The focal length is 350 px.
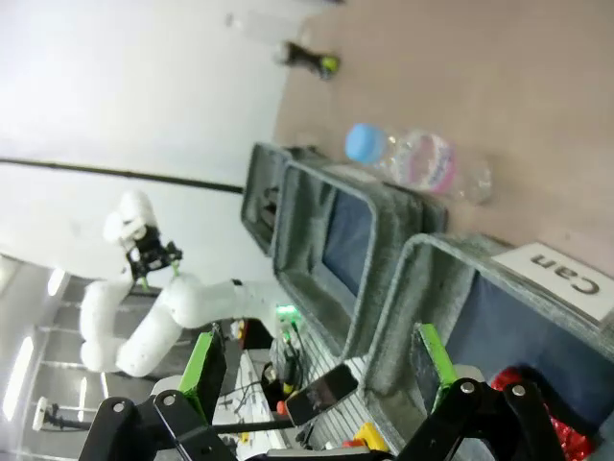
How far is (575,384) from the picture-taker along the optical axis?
215 mm

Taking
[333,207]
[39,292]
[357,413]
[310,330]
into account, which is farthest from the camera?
[39,292]

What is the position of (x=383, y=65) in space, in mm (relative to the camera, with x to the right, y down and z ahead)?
(128, -291, 533)

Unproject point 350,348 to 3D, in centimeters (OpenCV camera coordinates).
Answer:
(5.3, 13.6, 41.2)

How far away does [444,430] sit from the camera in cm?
7.6

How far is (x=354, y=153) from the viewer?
0.276 metres

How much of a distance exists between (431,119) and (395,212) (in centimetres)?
15.9

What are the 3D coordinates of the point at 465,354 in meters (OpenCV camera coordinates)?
(0.173, 0.128, 0.340)

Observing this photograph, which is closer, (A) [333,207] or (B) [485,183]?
(B) [485,183]

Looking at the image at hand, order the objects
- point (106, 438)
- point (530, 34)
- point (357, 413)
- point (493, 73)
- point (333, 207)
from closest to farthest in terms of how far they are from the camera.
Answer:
1. point (106, 438)
2. point (530, 34)
3. point (493, 73)
4. point (333, 207)
5. point (357, 413)

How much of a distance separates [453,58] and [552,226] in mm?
258

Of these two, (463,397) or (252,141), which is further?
(252,141)

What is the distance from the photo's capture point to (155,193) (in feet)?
4.768

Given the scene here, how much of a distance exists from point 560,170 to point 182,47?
4.489ft

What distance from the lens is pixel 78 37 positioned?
1.008 meters

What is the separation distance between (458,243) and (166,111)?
1.321 meters

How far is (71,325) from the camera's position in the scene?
347.2cm

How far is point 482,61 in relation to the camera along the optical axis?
0.344 meters

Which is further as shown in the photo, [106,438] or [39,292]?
[39,292]

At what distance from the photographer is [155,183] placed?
4.665 feet

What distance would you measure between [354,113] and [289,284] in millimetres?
332

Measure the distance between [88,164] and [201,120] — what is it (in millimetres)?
529

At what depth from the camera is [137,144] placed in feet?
4.249
